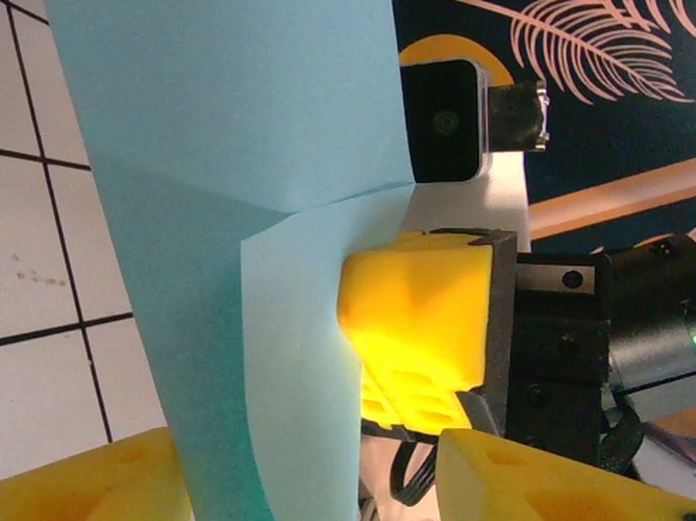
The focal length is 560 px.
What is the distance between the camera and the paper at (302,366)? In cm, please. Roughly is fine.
Around 10 centimeters.

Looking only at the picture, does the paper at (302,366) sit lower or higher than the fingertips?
Higher.

